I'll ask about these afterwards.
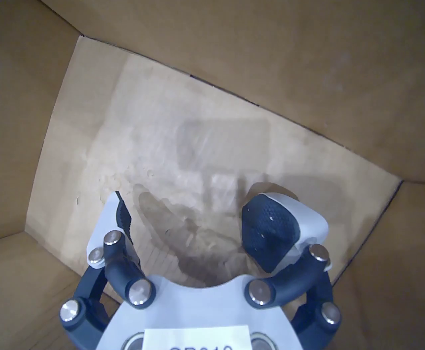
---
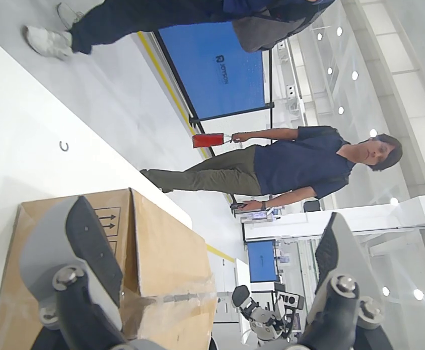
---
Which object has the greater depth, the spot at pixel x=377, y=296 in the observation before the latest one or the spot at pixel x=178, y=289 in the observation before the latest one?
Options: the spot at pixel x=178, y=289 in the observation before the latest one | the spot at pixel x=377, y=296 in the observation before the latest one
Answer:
the spot at pixel x=377, y=296 in the observation before the latest one
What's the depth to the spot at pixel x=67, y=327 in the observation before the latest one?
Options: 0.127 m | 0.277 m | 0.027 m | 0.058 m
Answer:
0.058 m
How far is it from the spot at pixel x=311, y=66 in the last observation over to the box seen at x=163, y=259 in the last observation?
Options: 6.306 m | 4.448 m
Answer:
6.306 m
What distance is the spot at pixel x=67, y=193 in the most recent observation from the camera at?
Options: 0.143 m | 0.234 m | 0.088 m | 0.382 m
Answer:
0.382 m
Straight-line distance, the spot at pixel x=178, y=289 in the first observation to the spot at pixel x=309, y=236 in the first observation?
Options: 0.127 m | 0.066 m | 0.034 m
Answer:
0.066 m
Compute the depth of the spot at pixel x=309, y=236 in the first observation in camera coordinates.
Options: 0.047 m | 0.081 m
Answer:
0.081 m
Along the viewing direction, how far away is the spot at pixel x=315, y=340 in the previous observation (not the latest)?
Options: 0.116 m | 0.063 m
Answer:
0.063 m
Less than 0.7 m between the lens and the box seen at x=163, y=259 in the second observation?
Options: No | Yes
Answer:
Yes
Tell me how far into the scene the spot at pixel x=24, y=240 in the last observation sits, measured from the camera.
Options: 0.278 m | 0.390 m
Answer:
0.278 m
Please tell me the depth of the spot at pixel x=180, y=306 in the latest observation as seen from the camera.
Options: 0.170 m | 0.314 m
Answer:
0.314 m
